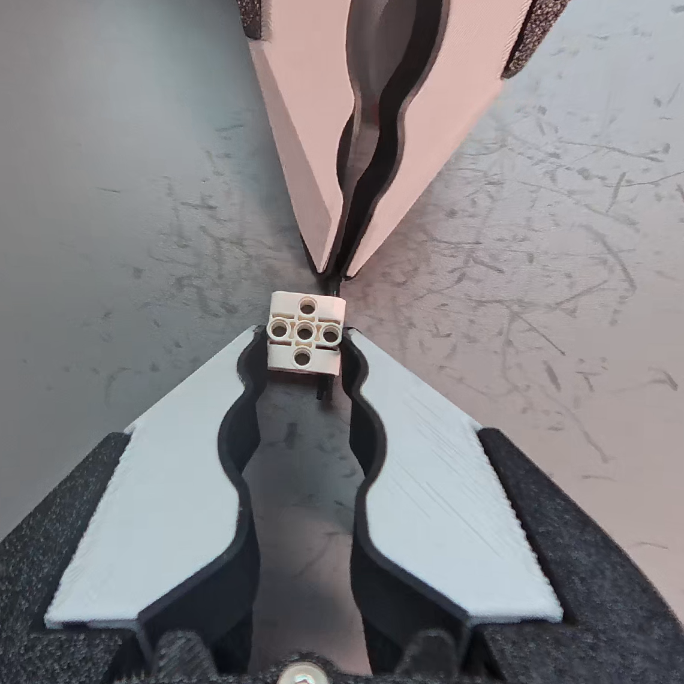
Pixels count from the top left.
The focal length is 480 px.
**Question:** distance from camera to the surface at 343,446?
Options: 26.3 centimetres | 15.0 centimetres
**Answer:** 15.0 centimetres

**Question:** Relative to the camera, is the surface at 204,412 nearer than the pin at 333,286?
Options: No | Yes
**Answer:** Yes

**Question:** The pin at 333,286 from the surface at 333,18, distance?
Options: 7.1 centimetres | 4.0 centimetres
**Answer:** 7.1 centimetres

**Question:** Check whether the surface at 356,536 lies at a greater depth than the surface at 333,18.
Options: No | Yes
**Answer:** No

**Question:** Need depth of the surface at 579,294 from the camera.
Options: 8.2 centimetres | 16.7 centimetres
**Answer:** 16.7 centimetres

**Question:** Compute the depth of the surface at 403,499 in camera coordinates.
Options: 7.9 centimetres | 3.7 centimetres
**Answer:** 7.9 centimetres

